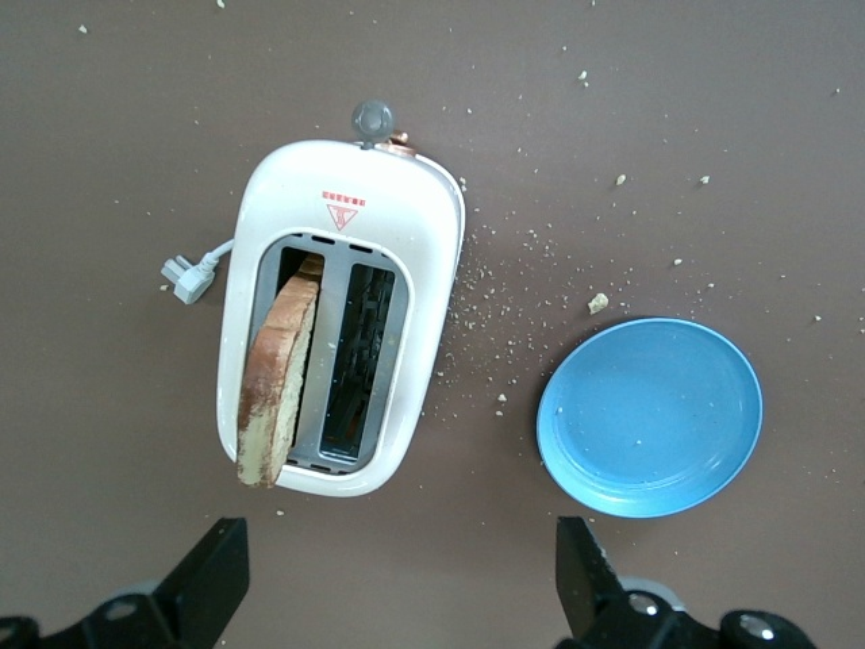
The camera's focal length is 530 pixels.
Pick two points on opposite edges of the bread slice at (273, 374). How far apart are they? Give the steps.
True span ≈ 11.3 cm
Edges: (254, 485), (291, 277)
Apparent span = sqrt((291 - 254)^2 + (485 - 277)^2) = 211 px
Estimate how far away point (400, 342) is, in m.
0.31
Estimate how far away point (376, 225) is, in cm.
28.5
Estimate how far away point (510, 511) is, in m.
0.53
